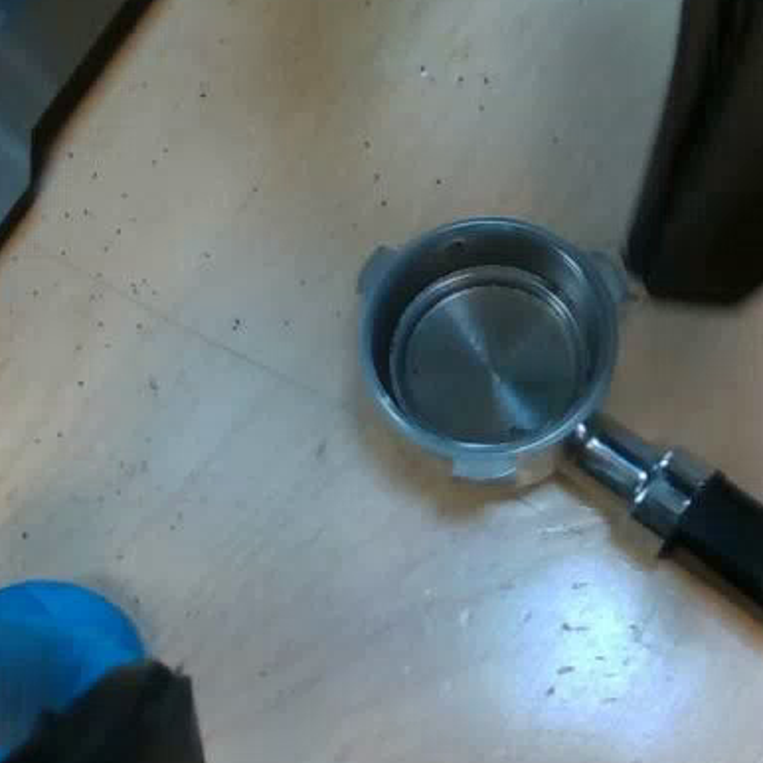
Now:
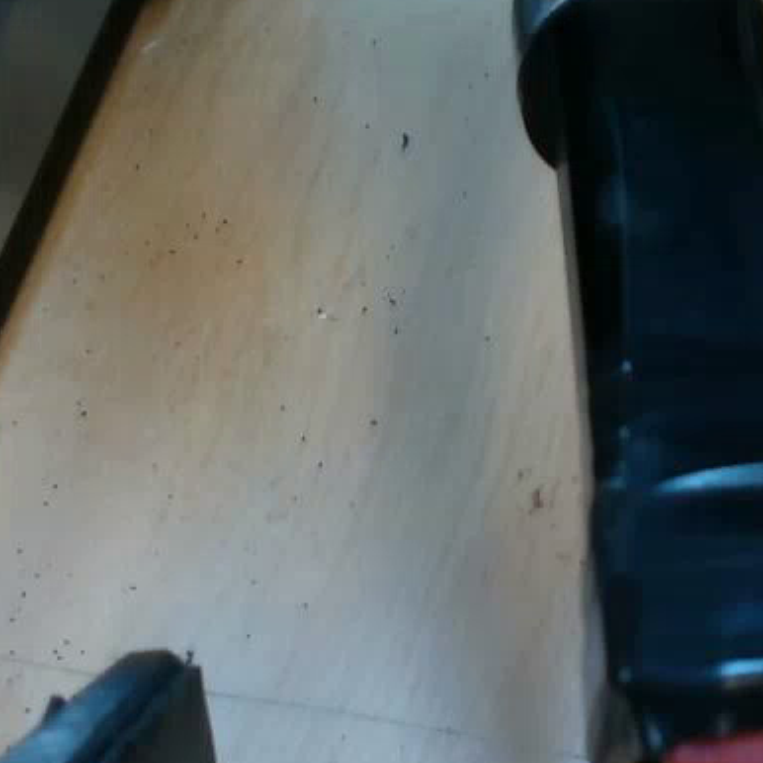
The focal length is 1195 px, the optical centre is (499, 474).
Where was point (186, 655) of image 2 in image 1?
[234, 323]
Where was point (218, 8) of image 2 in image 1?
out of view
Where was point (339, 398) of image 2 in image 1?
[416, 150]
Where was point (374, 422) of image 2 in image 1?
[439, 180]
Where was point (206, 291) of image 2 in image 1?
[332, 20]
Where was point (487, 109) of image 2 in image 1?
out of view
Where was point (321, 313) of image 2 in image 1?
[423, 71]
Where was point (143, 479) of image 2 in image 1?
[237, 168]
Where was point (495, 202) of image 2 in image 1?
[602, 18]
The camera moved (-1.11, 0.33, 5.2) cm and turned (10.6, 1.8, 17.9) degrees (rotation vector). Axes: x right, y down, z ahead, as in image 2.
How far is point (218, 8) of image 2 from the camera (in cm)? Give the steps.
Same point in image 1: out of view, so can't triangulate
Depth by eye ≈ 32.3 cm
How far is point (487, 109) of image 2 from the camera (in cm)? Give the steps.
Same point in image 1: out of view, so can't triangulate
Depth by eye ≈ 30.7 cm
